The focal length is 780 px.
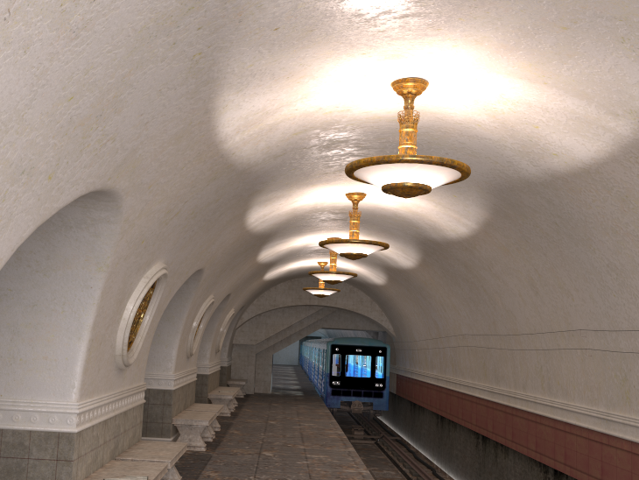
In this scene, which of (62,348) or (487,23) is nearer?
(487,23)

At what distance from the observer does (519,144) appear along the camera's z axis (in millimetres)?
7409

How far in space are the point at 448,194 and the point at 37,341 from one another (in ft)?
18.2

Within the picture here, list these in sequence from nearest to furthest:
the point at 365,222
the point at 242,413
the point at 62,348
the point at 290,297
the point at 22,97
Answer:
the point at 22,97, the point at 62,348, the point at 365,222, the point at 242,413, the point at 290,297

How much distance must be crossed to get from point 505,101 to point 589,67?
3.66 feet

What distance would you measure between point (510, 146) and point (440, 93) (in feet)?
4.03

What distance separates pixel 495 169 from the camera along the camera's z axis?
8.37 m

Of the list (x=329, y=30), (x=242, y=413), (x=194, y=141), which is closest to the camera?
(x=329, y=30)

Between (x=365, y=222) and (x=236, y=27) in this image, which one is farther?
(x=365, y=222)

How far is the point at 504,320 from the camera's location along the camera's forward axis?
41.8ft

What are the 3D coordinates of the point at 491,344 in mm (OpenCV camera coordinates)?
(3044, 1860, 13982)

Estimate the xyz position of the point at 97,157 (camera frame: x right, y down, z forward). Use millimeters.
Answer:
(-1368, -511, 4720)

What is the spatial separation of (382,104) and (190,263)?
4122 mm

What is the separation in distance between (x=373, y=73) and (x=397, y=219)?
6.67m

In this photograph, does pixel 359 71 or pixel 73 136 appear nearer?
pixel 73 136

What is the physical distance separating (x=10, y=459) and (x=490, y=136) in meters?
5.26

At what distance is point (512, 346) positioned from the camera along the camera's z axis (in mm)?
12741

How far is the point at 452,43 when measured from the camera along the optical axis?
18.4ft

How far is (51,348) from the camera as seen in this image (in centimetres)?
668

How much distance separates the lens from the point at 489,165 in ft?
27.3

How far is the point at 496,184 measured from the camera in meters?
8.79

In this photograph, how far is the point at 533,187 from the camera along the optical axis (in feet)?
27.1

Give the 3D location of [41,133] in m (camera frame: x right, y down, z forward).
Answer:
(-1.40, -0.54, 3.84)
